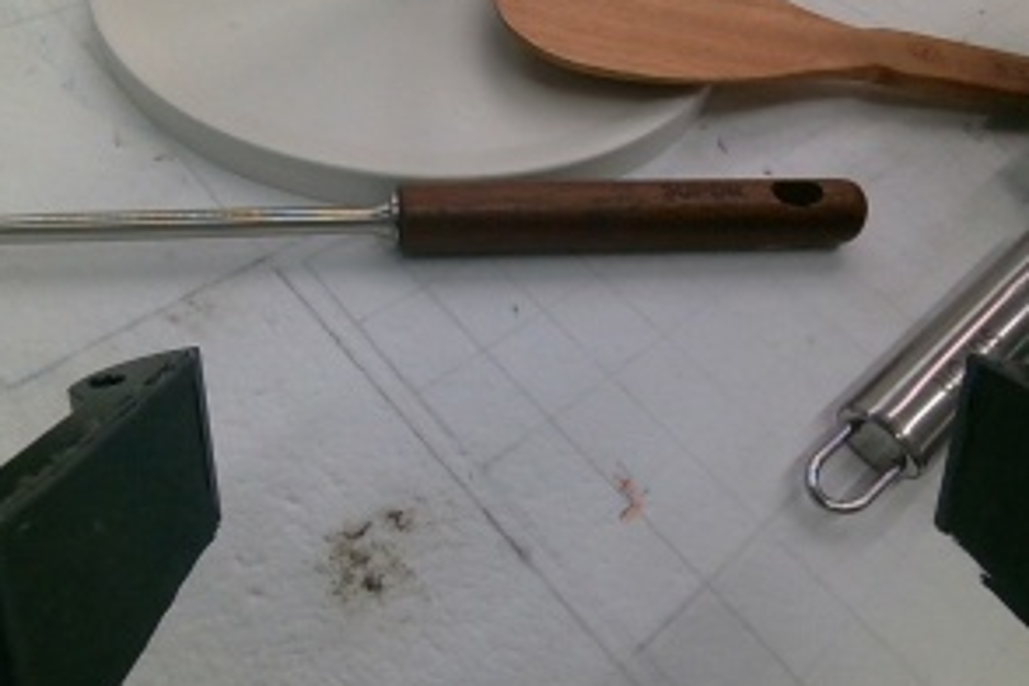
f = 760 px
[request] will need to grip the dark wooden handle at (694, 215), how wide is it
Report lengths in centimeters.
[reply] 1.7 cm
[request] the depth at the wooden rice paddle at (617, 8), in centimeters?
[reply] 23.3 cm
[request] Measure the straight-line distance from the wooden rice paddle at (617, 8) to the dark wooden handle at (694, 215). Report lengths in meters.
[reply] 0.080 m
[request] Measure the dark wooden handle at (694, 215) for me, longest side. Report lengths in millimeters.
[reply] 124 mm
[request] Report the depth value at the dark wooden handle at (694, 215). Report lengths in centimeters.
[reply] 19.6 cm
